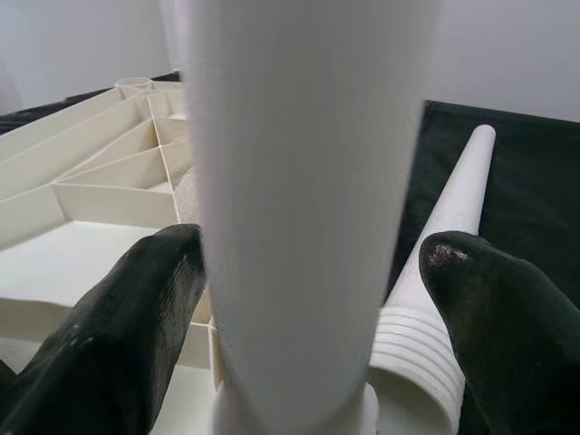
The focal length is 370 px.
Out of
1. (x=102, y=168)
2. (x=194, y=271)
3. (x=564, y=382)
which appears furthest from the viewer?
(x=102, y=168)

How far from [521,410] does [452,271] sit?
2.9cm

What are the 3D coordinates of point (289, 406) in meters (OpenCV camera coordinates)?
(0.000, 0.037, 0.069)

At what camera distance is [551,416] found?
0.190 feet

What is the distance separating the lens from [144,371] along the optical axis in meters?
0.060

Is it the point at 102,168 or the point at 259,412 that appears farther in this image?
the point at 102,168

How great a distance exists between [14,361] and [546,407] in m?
0.235

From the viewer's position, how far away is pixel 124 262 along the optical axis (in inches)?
2.77

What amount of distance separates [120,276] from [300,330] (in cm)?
3.3

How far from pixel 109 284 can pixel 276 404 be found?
0.038 metres

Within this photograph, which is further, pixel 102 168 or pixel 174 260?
pixel 102 168

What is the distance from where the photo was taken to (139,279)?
0.065 metres

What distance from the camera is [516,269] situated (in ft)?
0.229

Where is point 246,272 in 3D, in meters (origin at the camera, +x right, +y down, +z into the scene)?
(-0.008, 0.011, 0.064)

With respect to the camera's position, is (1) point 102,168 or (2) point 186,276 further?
(1) point 102,168

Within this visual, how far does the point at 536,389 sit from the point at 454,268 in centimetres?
2.8

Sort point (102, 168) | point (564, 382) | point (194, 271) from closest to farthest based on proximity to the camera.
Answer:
point (564, 382) < point (194, 271) < point (102, 168)

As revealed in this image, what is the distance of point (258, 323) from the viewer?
6.6 cm

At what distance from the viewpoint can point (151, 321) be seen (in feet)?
0.204

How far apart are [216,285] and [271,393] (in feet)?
0.075

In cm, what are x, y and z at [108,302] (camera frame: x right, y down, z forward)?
(-3.0, 1.5, 6.0)

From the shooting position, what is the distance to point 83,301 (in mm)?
62

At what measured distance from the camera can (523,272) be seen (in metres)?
0.069
